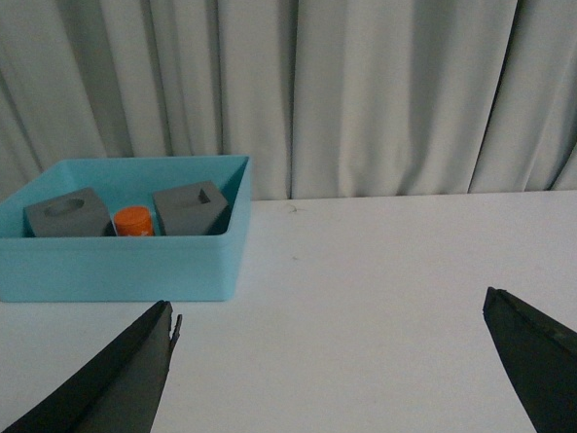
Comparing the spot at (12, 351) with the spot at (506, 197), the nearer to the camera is the spot at (12, 351).
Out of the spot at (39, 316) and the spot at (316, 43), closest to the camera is the spot at (39, 316).
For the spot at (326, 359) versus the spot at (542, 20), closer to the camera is the spot at (326, 359).
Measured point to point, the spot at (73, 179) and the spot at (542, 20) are 0.747 m apart.
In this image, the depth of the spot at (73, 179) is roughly 0.638 m.
